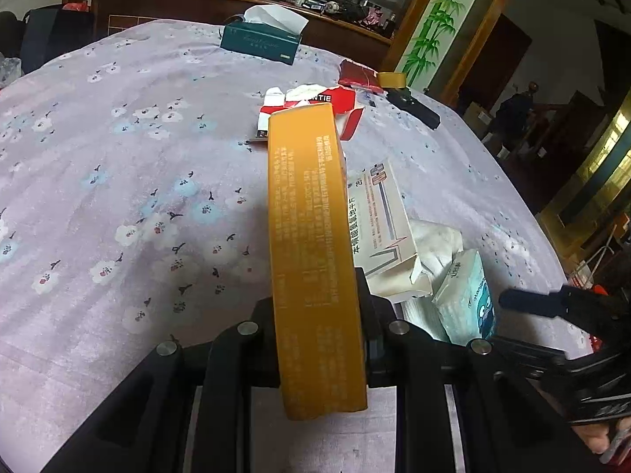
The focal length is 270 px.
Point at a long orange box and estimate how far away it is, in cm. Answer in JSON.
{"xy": [314, 283], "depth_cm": 6.9}
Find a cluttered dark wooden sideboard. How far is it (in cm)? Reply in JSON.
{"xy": [346, 43], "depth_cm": 74.5}
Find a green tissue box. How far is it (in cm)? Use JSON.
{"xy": [258, 39], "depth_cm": 41.3}
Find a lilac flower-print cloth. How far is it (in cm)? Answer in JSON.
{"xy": [121, 182], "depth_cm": 15.9}
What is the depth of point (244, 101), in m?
0.297
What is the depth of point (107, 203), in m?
0.144
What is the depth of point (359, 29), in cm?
70.6
